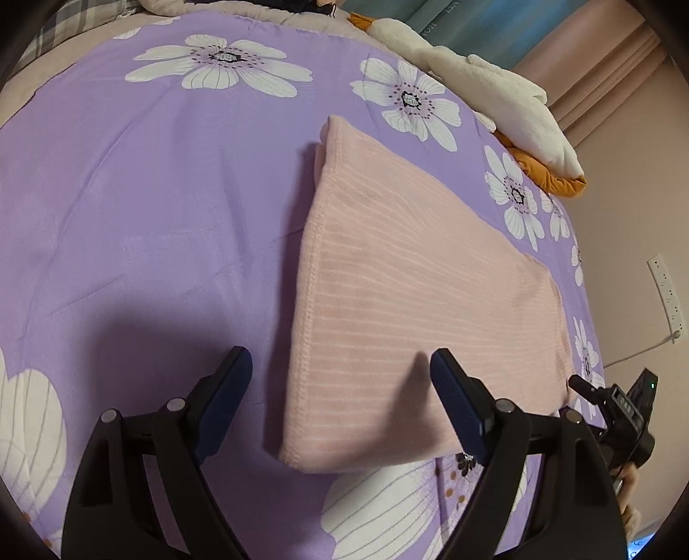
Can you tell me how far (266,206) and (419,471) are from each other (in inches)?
6.99

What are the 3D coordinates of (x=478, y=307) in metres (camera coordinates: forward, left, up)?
(0.172, -0.095, -0.018)

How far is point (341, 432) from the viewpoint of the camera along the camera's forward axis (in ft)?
0.310

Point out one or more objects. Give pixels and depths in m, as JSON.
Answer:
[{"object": "purple flowered bedsheet", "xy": [151, 194], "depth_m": 0.112}, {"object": "folded pink garment", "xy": [414, 293], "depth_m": 0.144}]

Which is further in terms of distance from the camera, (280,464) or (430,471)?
(430,471)

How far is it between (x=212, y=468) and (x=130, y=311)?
7.4cm

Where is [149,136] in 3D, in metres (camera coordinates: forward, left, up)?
(0.124, 0.136, 0.101)

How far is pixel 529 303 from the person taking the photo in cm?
21.3

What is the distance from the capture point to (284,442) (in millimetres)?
85

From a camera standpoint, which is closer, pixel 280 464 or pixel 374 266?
pixel 280 464

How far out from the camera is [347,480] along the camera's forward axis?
0.097 metres

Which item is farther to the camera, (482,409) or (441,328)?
(441,328)

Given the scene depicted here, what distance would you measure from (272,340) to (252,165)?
0.391ft

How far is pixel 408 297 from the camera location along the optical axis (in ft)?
0.462

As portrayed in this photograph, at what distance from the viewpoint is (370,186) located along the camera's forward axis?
6.15 inches

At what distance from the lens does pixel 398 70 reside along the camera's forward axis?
0.380 meters

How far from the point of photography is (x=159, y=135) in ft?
0.423

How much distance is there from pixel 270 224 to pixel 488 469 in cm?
15.1
